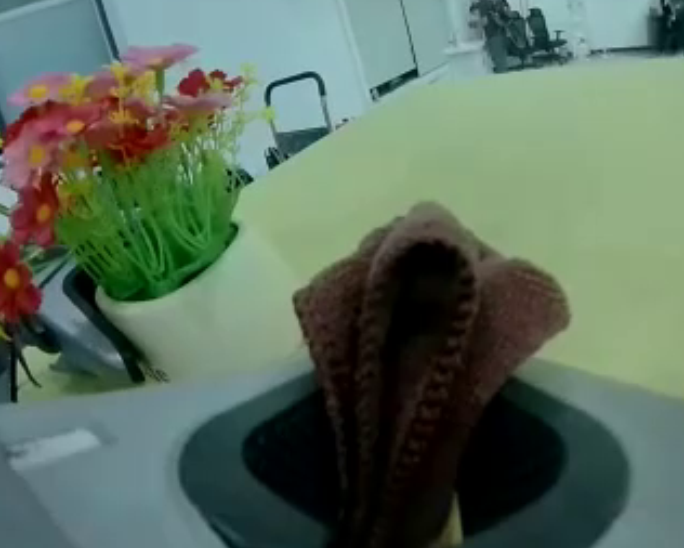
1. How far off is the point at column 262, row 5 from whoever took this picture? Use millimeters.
Maybe 2255 mm.
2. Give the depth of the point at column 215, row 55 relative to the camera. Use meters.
Estimated at 2.155 m.
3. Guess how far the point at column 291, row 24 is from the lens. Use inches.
It's roughly 99.0 in from the lens.
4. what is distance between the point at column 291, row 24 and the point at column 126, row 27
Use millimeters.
Estimated: 1503 mm.
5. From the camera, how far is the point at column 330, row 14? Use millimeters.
The point at column 330, row 14 sits about 2764 mm away.
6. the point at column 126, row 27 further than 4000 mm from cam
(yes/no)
no
